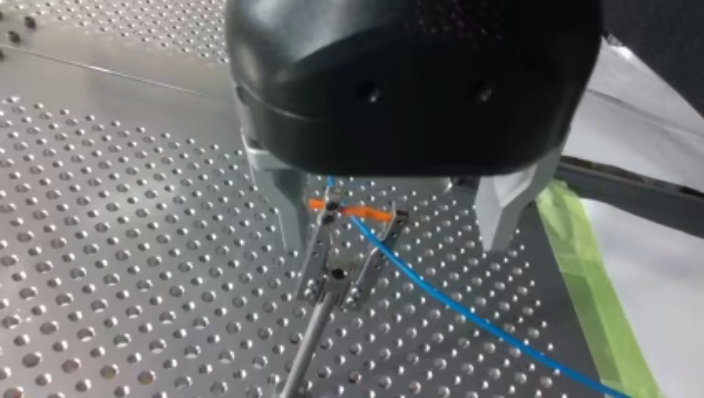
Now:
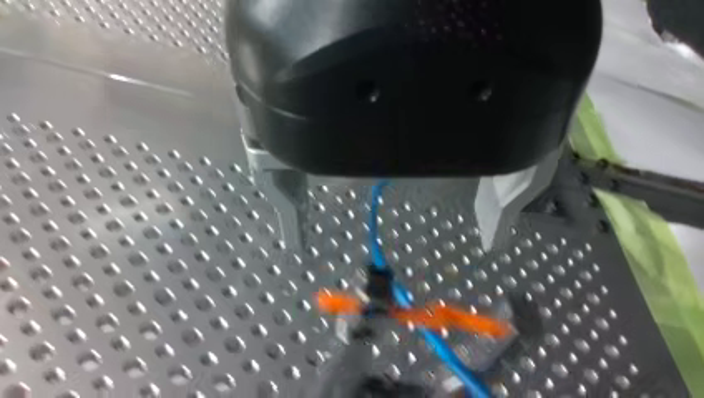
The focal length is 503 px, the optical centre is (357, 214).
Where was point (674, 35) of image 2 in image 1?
[618, 39]
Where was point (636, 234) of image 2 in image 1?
[553, 206]
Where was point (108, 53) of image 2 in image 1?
[130, 62]
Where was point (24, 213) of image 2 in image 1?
[81, 187]
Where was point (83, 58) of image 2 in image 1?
[110, 66]
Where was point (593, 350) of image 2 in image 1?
[508, 289]
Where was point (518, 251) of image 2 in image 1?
[458, 218]
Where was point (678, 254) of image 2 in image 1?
[585, 222]
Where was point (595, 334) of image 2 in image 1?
[510, 278]
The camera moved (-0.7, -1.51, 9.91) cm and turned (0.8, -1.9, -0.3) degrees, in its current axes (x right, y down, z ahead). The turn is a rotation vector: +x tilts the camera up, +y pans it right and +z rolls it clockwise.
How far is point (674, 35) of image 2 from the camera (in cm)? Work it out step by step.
Match in image 1: (618, 39)
Lens distortion: small
With the camera's turn undone = (618, 39) rotated by (-0.8, 1.9, 0.3) degrees = (639, 45)
Disparity in x = 639 - 674 = -35 px
Pixels from centre = 639 - 357 = 282 px
Depth = (focal length × move right - pixels from centre × move ahead) / disparity = (503 × (-0.7) - 282 × 9.91) / (-35) = (-352.1 - 2794.62) / (-35) = -3146.72 / (-35) = 89.9 cm
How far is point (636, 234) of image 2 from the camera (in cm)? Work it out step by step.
Match in image 1: (553, 206)
Lens distortion: small
With the camera's turn undone = (553, 206) rotated by (-0.8, 1.9, 0.3) degrees = (572, 214)
Disparity in x = 572 - 636 = -64 px
Pixels from centre = 572 - 357 = 215 px
Depth = (focal length × move right - pixels from centre × move ahead) / disparity = (503 × (-0.7) - 215 × 9.91) / (-64) = (-352.1 - 2130.65) / (-64) = -2482.75 / (-64) = 38.8 cm
